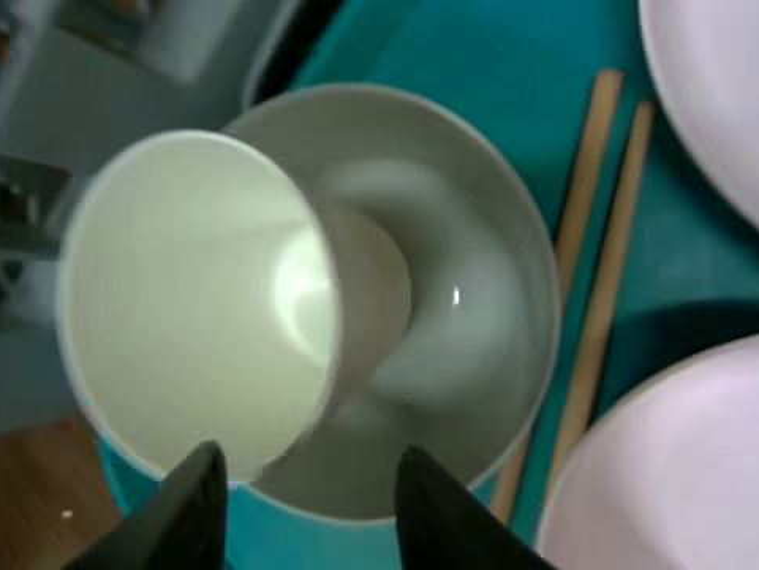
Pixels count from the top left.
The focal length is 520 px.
Moving forward 6 cm along where it's aimed, does the hand stay short of the teal tray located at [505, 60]? (yes/no) Yes
What left-right shift would put the TCP in line with the teal tray (cm)? Positive means right. 6.1
